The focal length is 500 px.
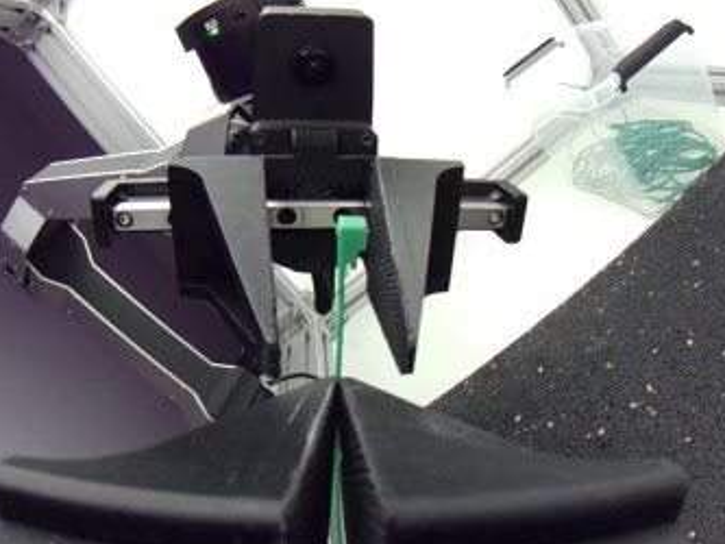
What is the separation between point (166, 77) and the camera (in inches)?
28.18

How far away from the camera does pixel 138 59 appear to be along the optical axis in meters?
0.70

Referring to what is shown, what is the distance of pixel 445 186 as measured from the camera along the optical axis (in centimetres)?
16.4

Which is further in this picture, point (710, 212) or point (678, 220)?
point (678, 220)

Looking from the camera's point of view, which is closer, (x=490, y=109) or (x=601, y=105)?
(x=601, y=105)

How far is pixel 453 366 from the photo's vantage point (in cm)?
54.2

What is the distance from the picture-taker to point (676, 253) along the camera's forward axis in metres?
0.40

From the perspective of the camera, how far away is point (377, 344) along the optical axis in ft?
2.31

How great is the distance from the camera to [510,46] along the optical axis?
750mm

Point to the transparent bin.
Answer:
(636,85)

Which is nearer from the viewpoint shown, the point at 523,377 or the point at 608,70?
the point at 523,377

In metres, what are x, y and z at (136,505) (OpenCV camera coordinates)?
(-0.019, 0.021, 0.036)

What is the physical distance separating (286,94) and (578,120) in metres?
0.40

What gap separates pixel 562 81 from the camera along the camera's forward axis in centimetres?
64.5

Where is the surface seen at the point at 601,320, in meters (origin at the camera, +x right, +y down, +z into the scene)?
(0.220, 0.046, 0.417)

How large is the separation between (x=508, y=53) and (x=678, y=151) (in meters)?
0.40

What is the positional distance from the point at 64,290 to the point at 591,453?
0.45 metres

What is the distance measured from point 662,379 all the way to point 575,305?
14.7 centimetres
